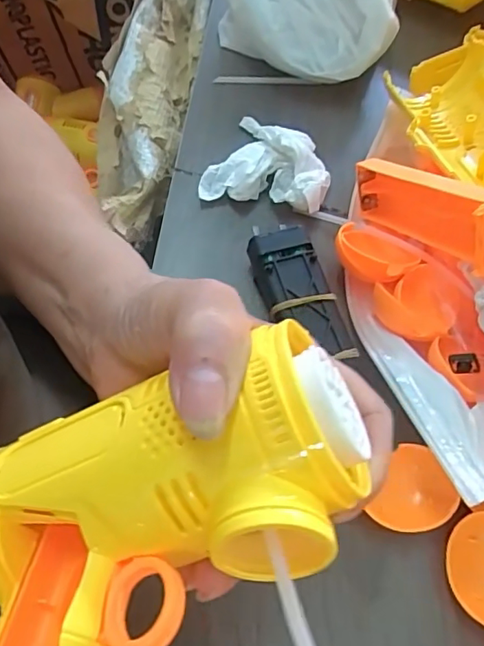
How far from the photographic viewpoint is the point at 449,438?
0.763 ft

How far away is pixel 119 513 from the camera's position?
0.15 meters

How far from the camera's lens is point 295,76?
367 millimetres

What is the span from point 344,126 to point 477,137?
0.09 metres

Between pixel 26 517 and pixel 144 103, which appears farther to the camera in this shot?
pixel 144 103

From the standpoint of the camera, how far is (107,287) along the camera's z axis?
21.2 cm

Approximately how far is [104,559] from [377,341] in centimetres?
16.7

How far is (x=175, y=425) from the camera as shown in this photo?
152mm

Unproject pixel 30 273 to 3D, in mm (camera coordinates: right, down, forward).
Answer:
(-97, -23, 240)

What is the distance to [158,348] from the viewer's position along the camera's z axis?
17.9 centimetres

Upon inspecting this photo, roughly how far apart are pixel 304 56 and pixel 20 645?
1.159ft

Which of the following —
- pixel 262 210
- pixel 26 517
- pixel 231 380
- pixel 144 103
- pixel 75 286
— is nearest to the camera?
pixel 231 380

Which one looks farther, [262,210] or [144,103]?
[144,103]

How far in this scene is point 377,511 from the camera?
24.3cm

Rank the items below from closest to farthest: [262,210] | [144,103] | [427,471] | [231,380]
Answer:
[231,380], [427,471], [262,210], [144,103]

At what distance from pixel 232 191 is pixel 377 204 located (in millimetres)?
85

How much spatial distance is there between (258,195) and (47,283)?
14.9 centimetres

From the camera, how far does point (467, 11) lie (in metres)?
0.41

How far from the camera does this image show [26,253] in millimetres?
237

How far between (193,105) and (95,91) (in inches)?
13.51

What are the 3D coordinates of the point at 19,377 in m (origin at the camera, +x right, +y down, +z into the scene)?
(-0.123, 0.030, 0.291)

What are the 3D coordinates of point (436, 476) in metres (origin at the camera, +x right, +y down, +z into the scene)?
(0.085, 0.067, 0.248)

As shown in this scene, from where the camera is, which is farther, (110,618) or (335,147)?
(335,147)
